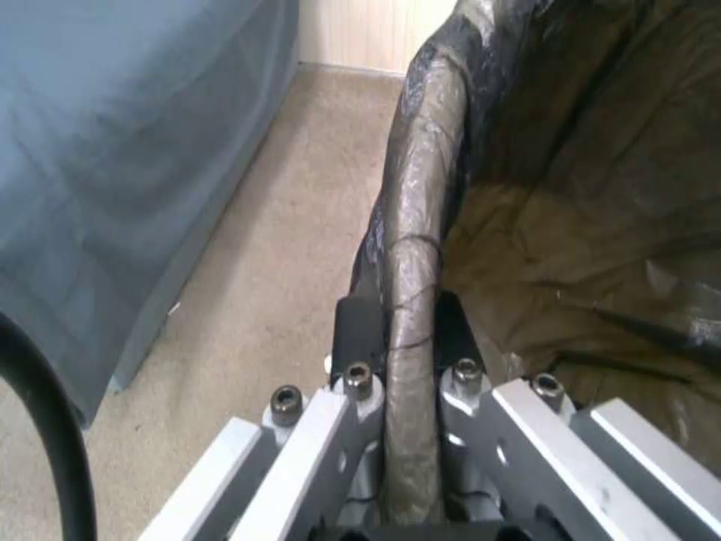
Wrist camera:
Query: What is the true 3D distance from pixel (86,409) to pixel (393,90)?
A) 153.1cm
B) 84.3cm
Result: B
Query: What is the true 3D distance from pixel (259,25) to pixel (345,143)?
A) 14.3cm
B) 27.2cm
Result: B
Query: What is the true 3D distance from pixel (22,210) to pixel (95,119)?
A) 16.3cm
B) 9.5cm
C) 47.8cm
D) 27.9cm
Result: B
